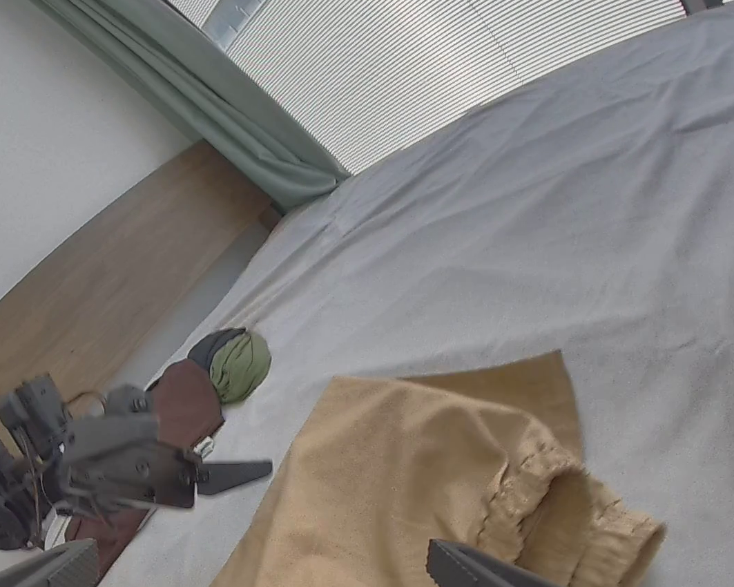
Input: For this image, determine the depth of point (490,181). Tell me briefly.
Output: It's 0.558 m away.
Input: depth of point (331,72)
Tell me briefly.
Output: The camera is 1.160 m from point (331,72).
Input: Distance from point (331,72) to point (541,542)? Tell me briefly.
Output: Somewhere around 1.340 m.
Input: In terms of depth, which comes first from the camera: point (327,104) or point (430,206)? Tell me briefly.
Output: Point (430,206) is closer to the camera.
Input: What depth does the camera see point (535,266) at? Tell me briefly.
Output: Around 0.343 m.
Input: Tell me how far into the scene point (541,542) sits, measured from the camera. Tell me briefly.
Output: I'd say 0.151 m.
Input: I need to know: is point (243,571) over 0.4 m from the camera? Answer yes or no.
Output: no
